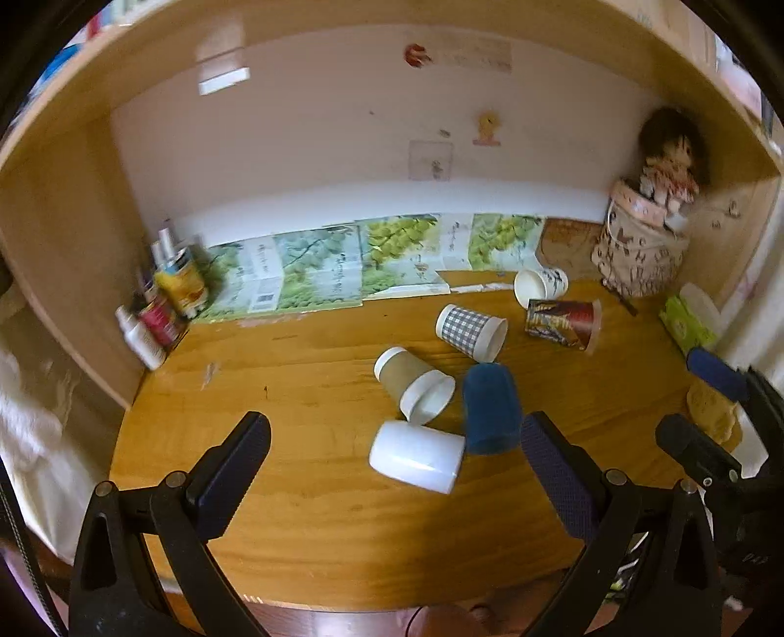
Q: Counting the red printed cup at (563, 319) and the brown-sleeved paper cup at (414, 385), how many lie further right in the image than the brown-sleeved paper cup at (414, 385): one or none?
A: one
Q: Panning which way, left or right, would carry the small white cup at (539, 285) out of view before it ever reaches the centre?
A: left
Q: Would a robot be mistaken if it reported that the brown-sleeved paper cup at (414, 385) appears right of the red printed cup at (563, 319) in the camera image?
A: yes
